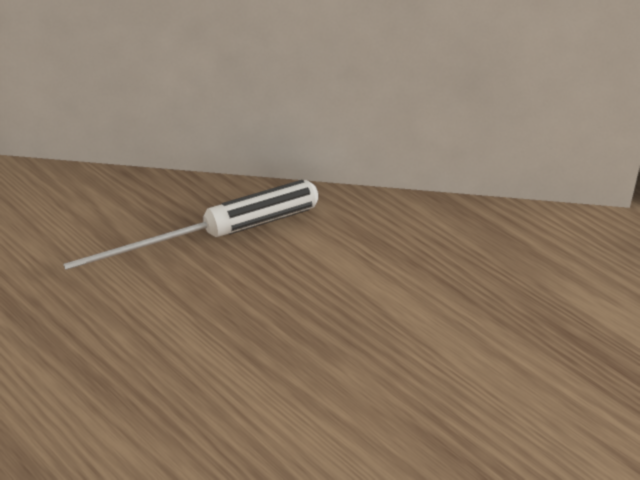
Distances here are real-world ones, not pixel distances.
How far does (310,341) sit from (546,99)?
0.164m

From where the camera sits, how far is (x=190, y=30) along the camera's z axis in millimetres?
510

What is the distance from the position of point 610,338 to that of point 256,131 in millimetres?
203

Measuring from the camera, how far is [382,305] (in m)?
0.484

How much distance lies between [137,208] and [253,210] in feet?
0.211

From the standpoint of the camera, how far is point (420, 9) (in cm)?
48.7

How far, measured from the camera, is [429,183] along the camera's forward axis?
1.799 feet

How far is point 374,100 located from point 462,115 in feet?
0.144

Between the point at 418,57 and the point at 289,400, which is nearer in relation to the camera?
the point at 289,400

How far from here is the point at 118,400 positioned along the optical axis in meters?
0.440

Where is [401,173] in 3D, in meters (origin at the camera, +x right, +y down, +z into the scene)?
(0.042, -0.034, 0.547)

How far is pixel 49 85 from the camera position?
1.779 ft

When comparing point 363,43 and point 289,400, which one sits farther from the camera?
point 363,43

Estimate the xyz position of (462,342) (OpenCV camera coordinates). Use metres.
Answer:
(0.063, 0.045, 0.466)

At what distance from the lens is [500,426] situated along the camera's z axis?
0.429 metres

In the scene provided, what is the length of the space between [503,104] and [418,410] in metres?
0.163

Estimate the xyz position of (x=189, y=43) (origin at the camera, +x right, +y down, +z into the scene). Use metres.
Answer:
(-0.063, -0.096, 0.515)

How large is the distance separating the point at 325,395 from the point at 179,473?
0.070 metres

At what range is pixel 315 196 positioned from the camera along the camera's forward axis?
530 millimetres

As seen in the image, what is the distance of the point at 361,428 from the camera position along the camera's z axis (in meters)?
0.429
